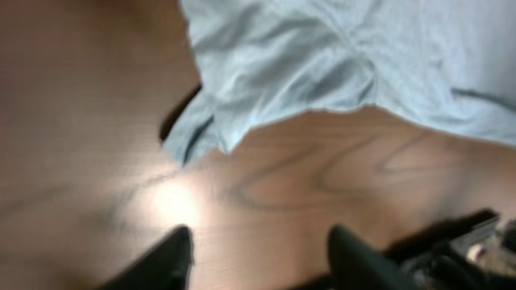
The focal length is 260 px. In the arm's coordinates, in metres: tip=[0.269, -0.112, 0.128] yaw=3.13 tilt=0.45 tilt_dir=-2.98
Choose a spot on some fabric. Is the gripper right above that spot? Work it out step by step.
Fabric: at (411, 56)
Spot straight below the gripper: (185, 129)
Offset right in the picture ≈ 0.248 m
Offset up in the picture ≈ 0.052 m
Picture right, in the arm's axes = (cos(yaw), sin(yaw)) = (cos(3.13), sin(3.13)) = (-1.000, 0.012)
Picture up, in the arm's axes = (-sin(yaw), cos(yaw)) = (-0.012, -1.000)
Move = offset right × picture right + offset up × picture up = 0.248 × (-1.000, 0.012) + 0.052 × (-0.012, -1.000) = (-0.249, -0.049) m
Target = tip + move = (0.269, -0.112) + (-0.249, -0.049) = (0.020, -0.161) m
Distance to move = √((-0.249)² + (-0.049)²) = 0.254 m
Lined up (within 0.02 m)? 0.254 ≥ 0.02, so no
